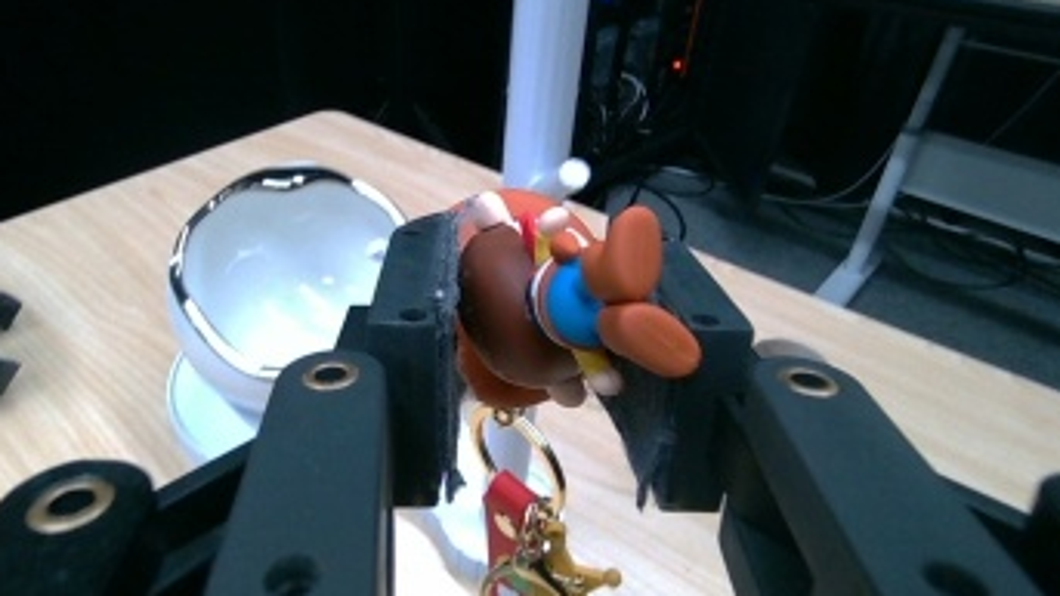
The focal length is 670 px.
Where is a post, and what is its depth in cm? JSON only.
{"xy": [548, 50], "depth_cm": 18.0}
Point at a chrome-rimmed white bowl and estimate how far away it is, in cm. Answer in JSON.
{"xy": [270, 264], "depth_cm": 38.7}
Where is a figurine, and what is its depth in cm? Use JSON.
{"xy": [563, 298], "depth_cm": 9.0}
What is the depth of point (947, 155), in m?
1.411
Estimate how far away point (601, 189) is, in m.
1.876
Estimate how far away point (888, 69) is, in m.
1.713
